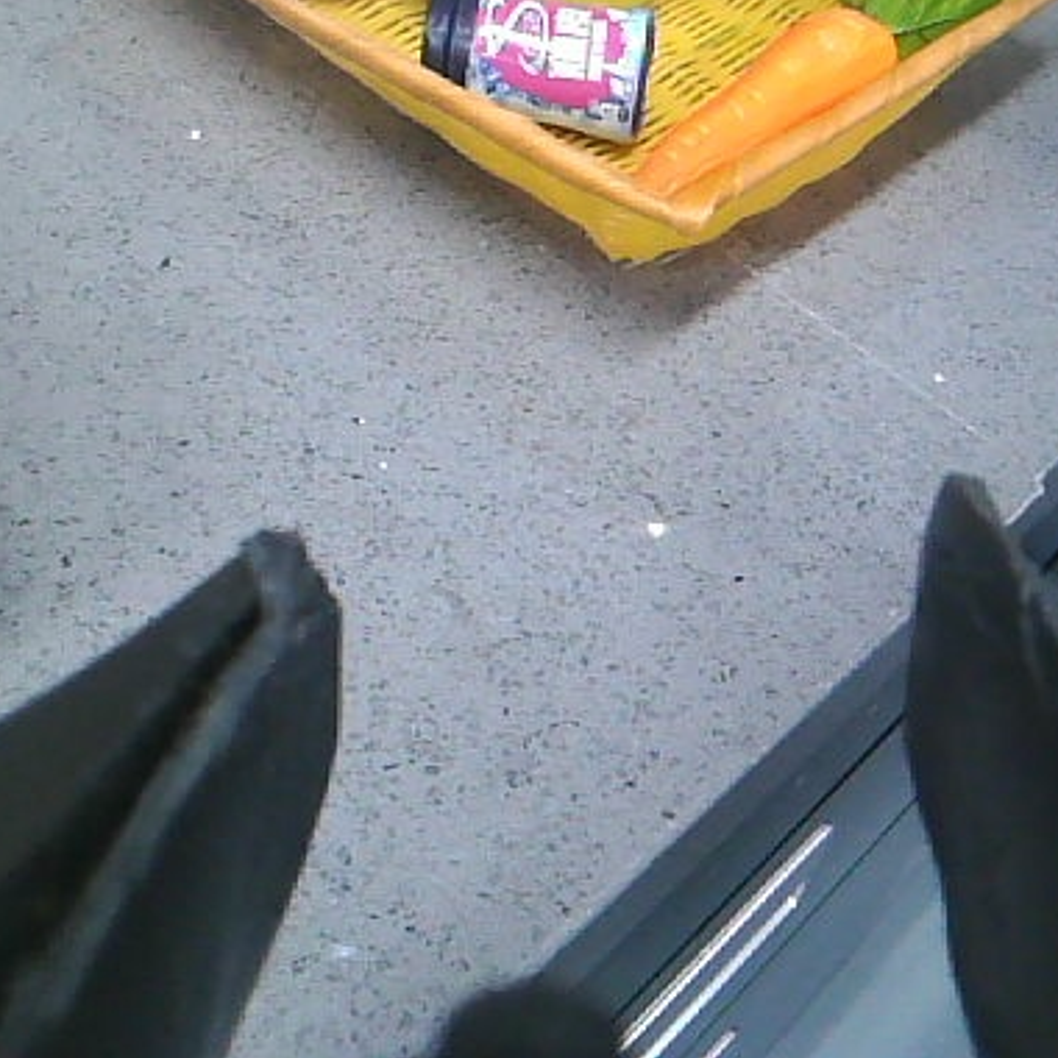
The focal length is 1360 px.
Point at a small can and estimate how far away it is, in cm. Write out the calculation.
Position in the image: (552, 59)
Edges: (423, 40), (648, 77)
Apparent size = sqrt((648 - 423)^2 + (77 - 40)^2) = 228 px
Actual size: about 7.8 cm
Depth = focal length * actual size / apparent size = 1360 * 7.8 / 228 = 46.5 cm
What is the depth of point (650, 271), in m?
0.467
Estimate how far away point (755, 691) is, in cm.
35.3
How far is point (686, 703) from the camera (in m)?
0.349
